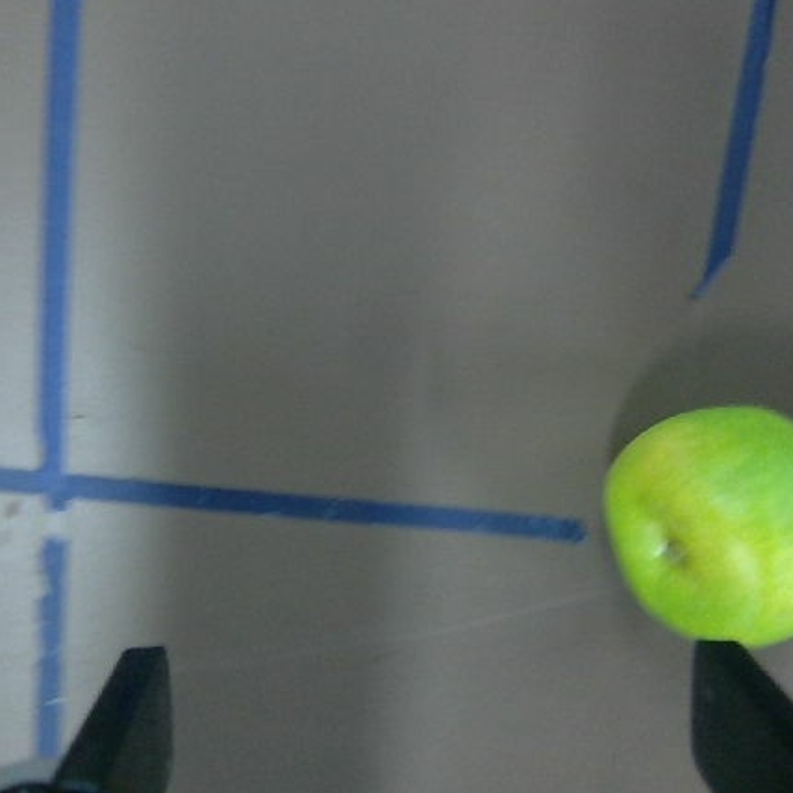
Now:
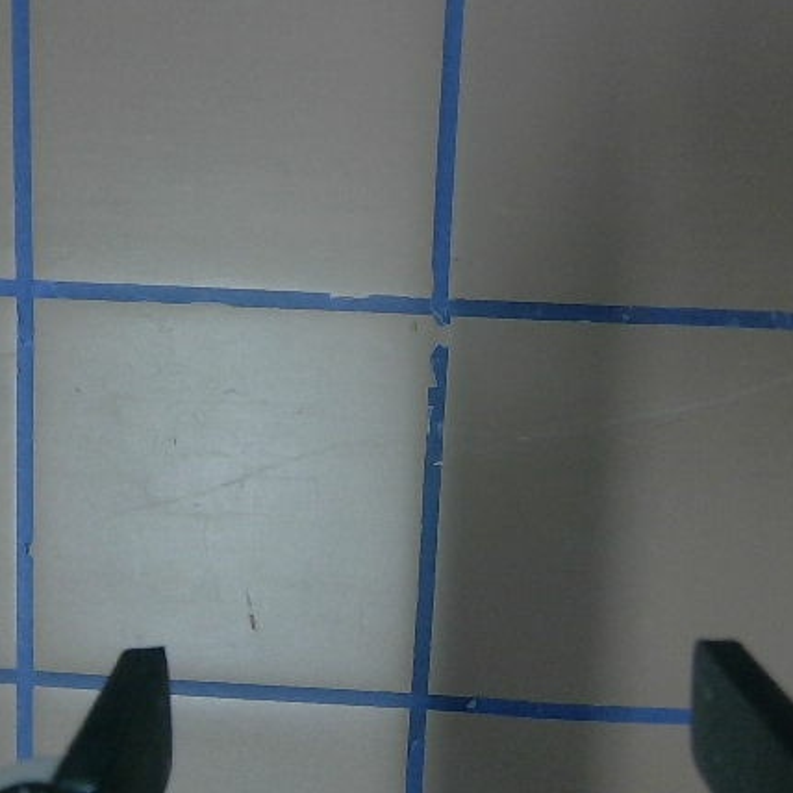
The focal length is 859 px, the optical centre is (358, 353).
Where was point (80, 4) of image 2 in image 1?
out of view
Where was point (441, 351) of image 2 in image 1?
[54, 545]
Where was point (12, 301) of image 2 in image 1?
out of view
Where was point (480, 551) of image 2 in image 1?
out of view
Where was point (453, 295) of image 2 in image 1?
[70, 468]
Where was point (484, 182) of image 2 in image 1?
[122, 304]
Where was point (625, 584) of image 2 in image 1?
out of view
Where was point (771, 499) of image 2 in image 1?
[517, 760]
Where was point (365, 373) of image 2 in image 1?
out of view
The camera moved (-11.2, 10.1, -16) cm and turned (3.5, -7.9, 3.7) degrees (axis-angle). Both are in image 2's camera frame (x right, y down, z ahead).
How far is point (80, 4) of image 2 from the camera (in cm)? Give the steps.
Same point in image 1: out of view, so can't triangulate
Estimated depth ≈ 47.3 cm
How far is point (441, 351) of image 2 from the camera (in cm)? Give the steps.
Same point in image 1: (54, 545)
Lens distortion: small
Corrected for the turn = (54, 545) rotated by (-3.5, 7.9, -3.7) degrees = (192, 608)
Parallax in y = 608 - 351 = 257 px
Pixels from centre = 608 - 353 = 255 px
Depth = (focal length · move down - pixels from centre · move ahead) / parallax = (859 · 10.1 - 255 · (-16)) / 257 = (8675.9 - (-4080)) / 257 = 12755.9 / 257 = 49.6 cm
